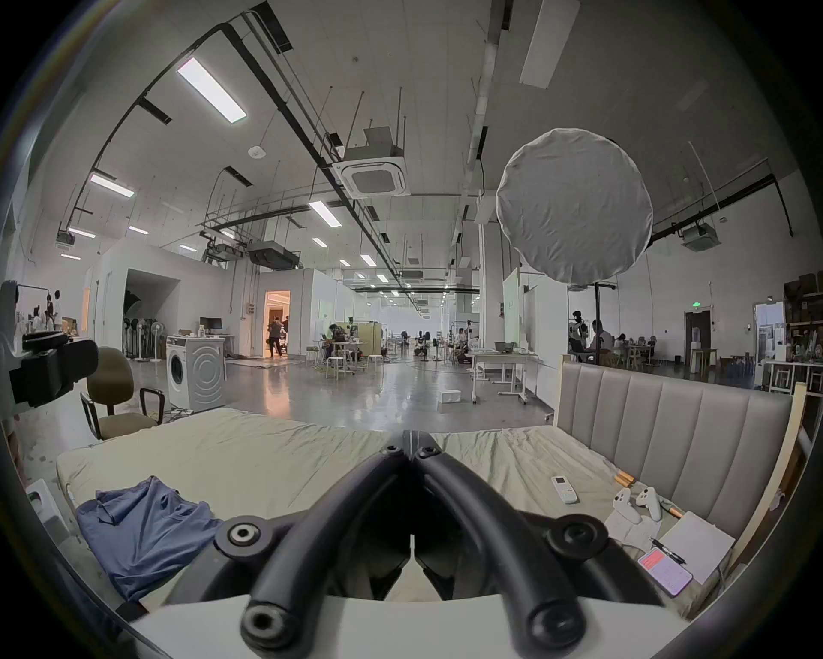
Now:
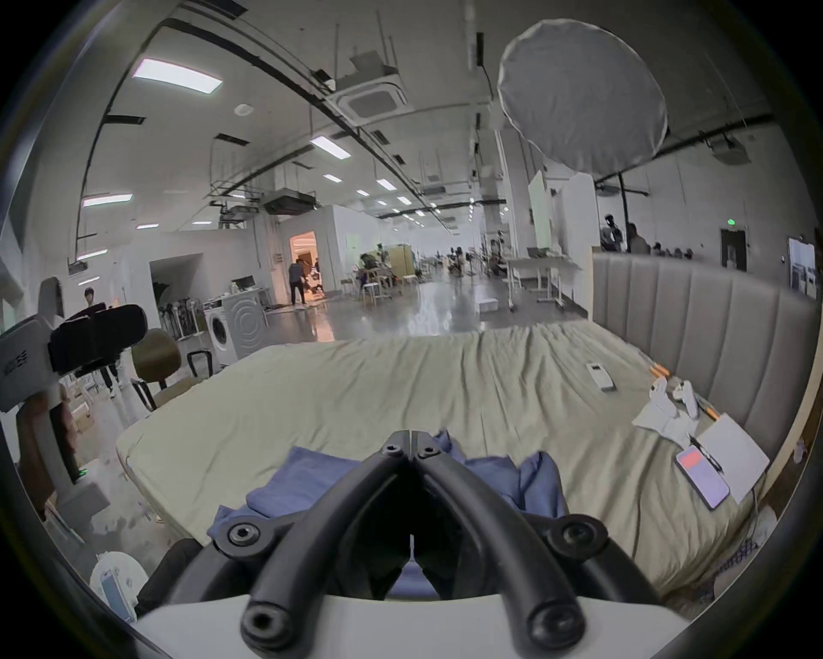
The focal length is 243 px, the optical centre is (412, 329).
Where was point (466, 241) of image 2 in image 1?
[435, 326]
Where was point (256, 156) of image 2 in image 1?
[254, 202]
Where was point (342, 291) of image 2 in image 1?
[306, 357]
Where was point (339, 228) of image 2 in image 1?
[315, 293]
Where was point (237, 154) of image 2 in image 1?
[238, 193]
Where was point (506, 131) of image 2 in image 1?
[489, 226]
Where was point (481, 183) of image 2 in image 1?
[457, 272]
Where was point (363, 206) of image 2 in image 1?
[342, 276]
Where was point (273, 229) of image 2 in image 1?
[252, 278]
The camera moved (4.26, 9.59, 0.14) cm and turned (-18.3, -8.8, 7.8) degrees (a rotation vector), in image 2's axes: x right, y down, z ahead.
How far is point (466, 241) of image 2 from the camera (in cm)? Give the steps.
Match in image 1: (435, 326)
Lens distortion: small
Without the rotation = (435, 326) rotated by (18.3, 8.8, -7.8) degrees = (470, 238)
Shift in x = 470 - 466 = 4 px, too small to triangulate
Depth ~ 733.4 cm
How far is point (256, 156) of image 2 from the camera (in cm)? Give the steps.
Match in image 1: (254, 202)
Lens distortion: too large to triangulate
Depth ~ 521.9 cm
